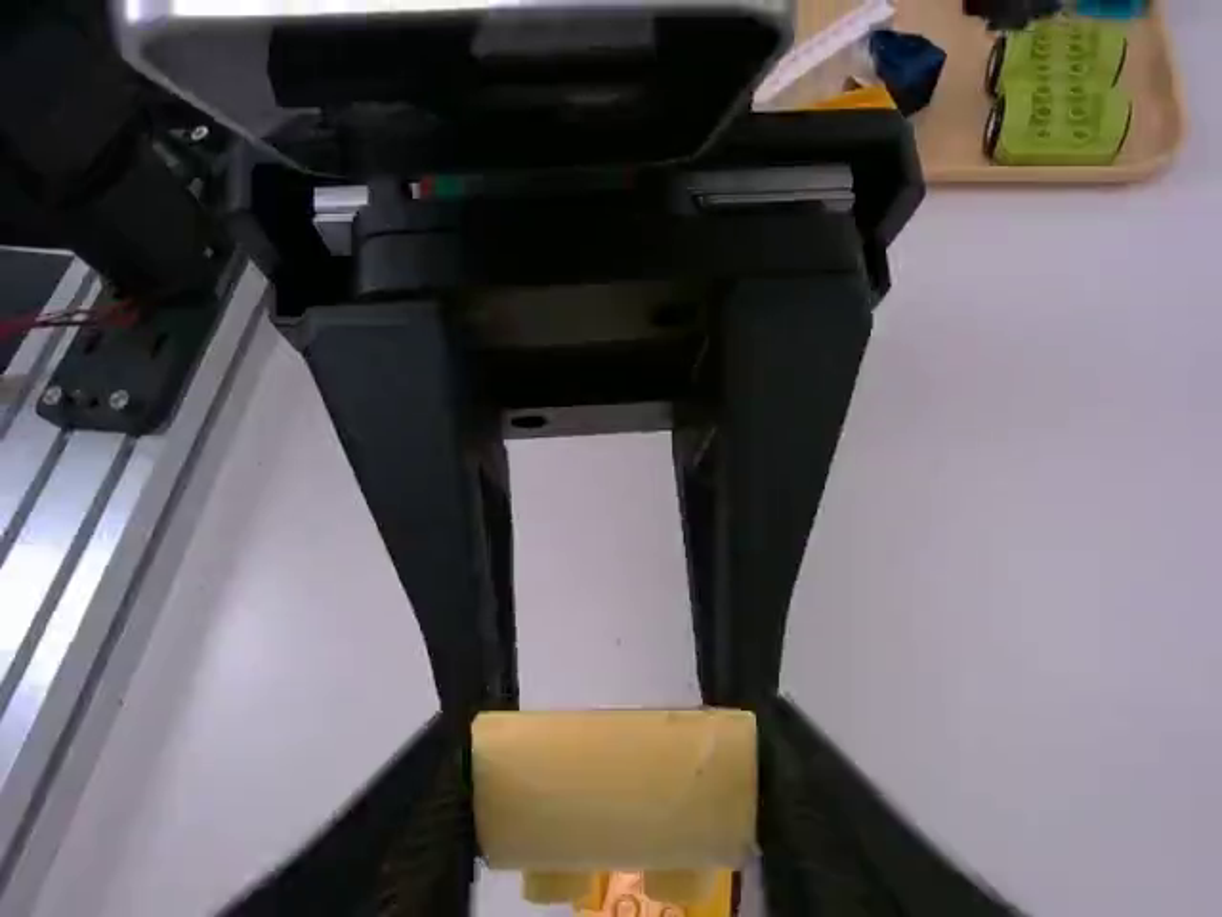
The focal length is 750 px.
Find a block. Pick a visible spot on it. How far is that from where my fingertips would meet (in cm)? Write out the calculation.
Where the fingertips would meet: at (618, 741), depth: about 9.5 cm
Block: at (615, 789), depth: about 8.2 cm
Forward = object depth - fingertip depth = 8.2 - 9.5 = -1.3 cm
Right of the fingertips: about 0.0 cm
Down from the fingertips: about 0.1 cm
Total distance = sqrt(forward^2 + right^2 + down^2) = sqrt((-1.3)^2 + 0.0^2 + 0.1^2) = 1.3 cm
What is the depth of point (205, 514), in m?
0.381
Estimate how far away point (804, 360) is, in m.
0.103
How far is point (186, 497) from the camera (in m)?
0.373
